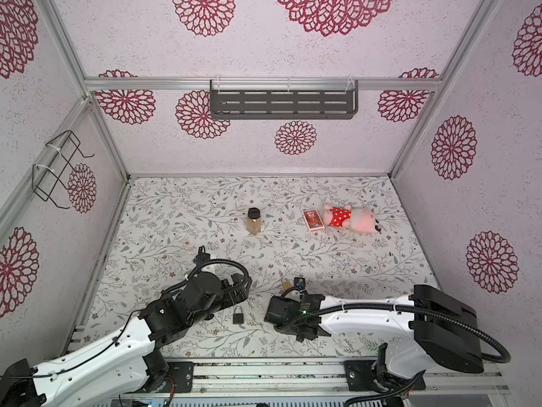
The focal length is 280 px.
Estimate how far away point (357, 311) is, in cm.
52.1
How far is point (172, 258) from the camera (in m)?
0.982
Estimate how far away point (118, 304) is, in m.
0.880
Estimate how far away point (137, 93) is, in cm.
98.8
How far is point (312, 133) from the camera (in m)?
1.131
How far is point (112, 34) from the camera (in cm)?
84.3
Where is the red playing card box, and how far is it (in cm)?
(312, 218), 107.1 cm
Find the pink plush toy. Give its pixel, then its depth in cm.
(362, 220), 100.8 cm
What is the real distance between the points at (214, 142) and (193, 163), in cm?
15.1
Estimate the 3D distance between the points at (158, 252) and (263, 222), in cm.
39.2
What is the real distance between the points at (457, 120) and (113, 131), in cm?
121.1
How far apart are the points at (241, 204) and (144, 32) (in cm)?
65.1
